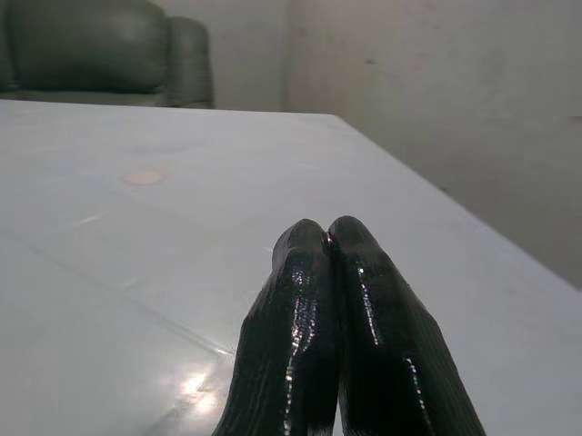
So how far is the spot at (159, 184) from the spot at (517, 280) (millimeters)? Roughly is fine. 378
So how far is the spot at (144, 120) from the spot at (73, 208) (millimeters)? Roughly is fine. 539
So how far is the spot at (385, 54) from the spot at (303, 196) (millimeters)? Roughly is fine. 603
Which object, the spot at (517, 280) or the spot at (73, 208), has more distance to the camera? spot at (73, 208)
